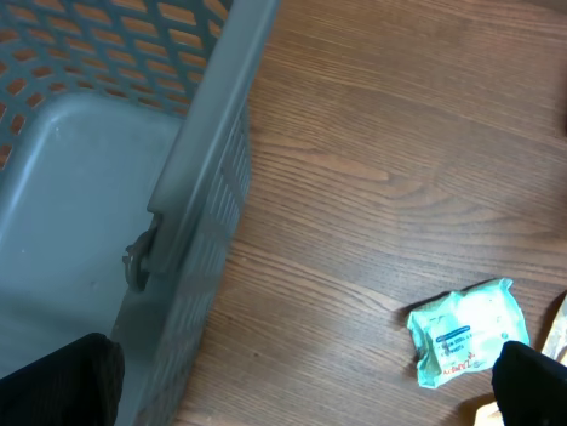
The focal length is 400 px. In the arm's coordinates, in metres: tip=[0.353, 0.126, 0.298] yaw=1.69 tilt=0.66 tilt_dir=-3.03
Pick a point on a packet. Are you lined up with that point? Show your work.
Packet: pixel (463, 325)
Going straight down, the gripper lands at: (299, 314)
Gap right in the picture ~ 0.153 m
Gap up in the picture ~ -0.008 m
Picture right, in the arm's axes = (cos(yaw), sin(yaw)) = (cos(1.69), sin(1.69)) = (-0.119, 0.993)
Picture up, in the arm's axes = (-sin(yaw), cos(yaw)) = (-0.993, -0.119)
Move = gap right * picture right + gap up * picture up = 0.153 * (-0.119, 0.993) + (-0.008) * (-0.993, -0.119) = (-0.010, 0.153) m
New position = tip + move = (0.353, 0.126) + (-0.010, 0.153) = (0.343, 0.279) m
Length of the move = sqrt((-0.010)**2 + 0.153**2) = 0.153 m
Lined up (within 0.02 m)? 0.153 >= 0.02, so no
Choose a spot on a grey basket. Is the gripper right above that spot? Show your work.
Grey basket: pixel (75, 162)
Going straight down, the gripper lands at: (299, 314)
Gap right in the picture ~ -0.229 m
Gap up in the picture ~ 0.148 m
Picture right, in the arm's axes = (cos(yaw), sin(yaw)) = (cos(1.69), sin(1.69)) = (-0.119, 0.993)
Picture up, in the arm's axes = (-sin(yaw), cos(yaw)) = (-0.993, -0.119)
Move = gap right * picture right + gap up * picture up = -0.229 * (-0.119, 0.993) + 0.148 * (-0.993, -0.119) = (-0.120, -0.245) m
New position = tip + move = (0.353, 0.126) + (-0.120, -0.245) = (0.233, -0.119) m
Length of the move = sqrt((-0.120)**2 + (-0.245)**2) = 0.273 m
Lined up (within 0.02 m)? 0.273 >= 0.02, so no
